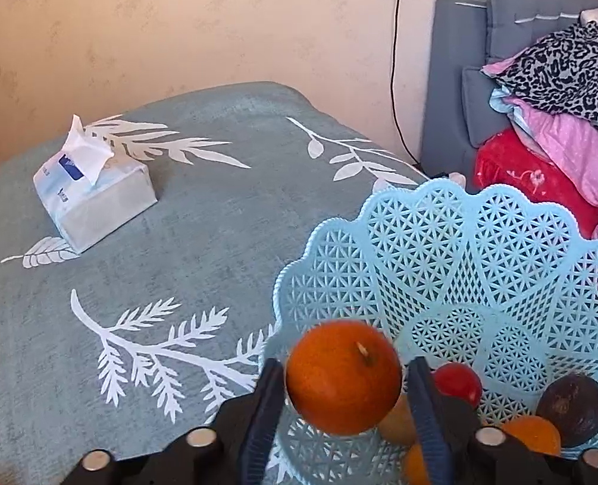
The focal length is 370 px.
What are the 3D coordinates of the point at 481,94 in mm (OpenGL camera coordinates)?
(663, 578, -1180)

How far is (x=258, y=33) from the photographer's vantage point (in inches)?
39.29

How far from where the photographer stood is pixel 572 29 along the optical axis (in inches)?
40.32

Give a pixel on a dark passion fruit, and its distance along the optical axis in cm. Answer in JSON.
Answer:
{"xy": [573, 407], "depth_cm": 12.5}

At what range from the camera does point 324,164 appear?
348 mm

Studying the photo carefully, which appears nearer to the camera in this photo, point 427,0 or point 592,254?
point 592,254

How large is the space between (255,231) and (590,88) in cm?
124.8

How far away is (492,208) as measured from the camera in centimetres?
20.9

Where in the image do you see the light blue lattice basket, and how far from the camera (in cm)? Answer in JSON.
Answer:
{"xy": [498, 268], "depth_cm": 21.0}

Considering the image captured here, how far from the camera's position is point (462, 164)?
1.382 metres

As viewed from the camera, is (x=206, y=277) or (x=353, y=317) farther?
(x=206, y=277)

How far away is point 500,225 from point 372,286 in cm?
9.3

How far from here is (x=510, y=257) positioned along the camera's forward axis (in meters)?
0.207

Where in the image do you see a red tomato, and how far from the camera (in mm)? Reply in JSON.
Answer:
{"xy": [460, 383], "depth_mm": 147}

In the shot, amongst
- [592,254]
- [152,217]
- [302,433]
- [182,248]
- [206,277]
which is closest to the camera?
[302,433]

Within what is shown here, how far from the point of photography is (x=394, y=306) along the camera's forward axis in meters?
0.211

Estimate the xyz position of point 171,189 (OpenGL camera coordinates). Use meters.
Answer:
(-0.122, 0.052, -0.332)

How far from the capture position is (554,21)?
3.586ft

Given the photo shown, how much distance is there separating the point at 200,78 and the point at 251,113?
2.293ft

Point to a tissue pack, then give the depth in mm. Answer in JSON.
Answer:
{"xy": [93, 196], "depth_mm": 266}

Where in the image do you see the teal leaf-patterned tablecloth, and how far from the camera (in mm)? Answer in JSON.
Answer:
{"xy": [170, 262], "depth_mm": 264}

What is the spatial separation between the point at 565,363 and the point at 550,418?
0.050 m
